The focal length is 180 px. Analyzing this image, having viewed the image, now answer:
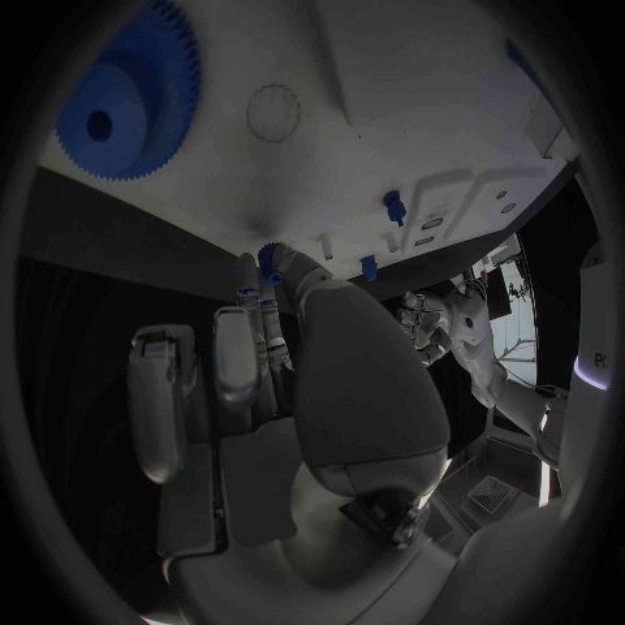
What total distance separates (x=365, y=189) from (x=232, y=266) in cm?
14.1

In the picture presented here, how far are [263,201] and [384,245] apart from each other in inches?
6.32

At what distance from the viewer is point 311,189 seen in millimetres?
107

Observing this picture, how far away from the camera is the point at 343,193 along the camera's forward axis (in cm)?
11.4

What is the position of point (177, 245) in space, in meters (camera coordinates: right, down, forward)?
(-0.106, -0.044, 0.116)

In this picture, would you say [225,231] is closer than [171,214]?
No

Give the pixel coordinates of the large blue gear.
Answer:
(125, 93)

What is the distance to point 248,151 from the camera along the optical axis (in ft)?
0.23

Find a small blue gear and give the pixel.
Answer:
[270,257]

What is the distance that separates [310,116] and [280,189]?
0.146ft

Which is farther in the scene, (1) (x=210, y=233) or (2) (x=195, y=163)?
(1) (x=210, y=233)

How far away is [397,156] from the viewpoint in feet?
0.28

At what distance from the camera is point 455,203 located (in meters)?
0.12

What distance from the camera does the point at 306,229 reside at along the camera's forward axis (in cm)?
14.7

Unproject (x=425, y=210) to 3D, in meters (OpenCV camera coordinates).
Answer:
(0.108, -0.075, 0.129)

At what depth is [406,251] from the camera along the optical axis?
21.2 centimetres

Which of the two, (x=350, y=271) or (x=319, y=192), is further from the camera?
(x=350, y=271)

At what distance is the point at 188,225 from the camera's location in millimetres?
103

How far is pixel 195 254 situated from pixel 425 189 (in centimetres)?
19.8
